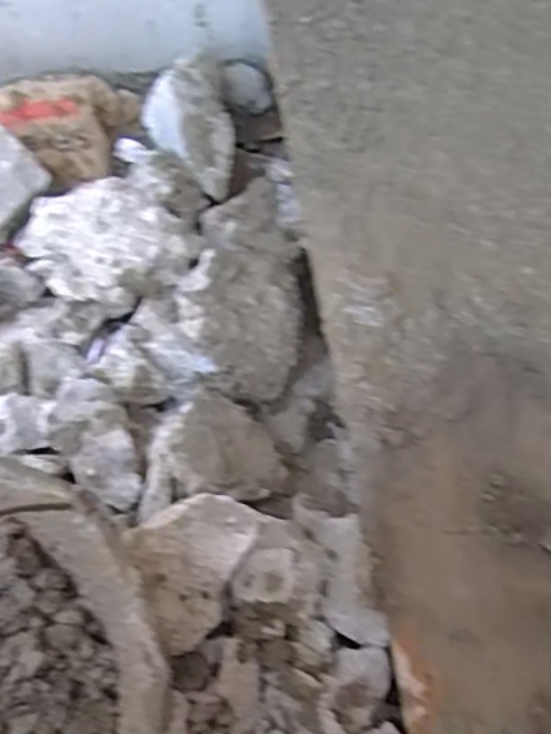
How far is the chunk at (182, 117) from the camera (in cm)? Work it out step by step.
Opposite edges: (183, 56), (219, 202)
True size ≈ 16.4 cm
Size in pixels = √((219 - 183)² + (202 - 56)²) = 150 px
Focal length ≈ 760 px
Distance = focal length · true size / size in pixels = 760 · 16.4 / 150 = 83.1 cm
